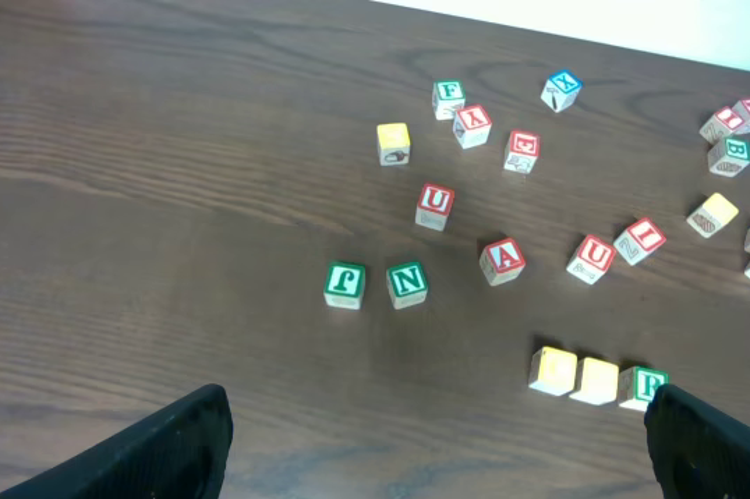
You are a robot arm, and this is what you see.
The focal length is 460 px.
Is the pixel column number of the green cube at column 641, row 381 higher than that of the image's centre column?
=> yes
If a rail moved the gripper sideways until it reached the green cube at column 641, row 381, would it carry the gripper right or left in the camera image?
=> right
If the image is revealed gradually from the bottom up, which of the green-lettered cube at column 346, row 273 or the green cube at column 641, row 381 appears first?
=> the green cube
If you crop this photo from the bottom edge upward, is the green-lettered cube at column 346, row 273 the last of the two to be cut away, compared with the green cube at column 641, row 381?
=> yes
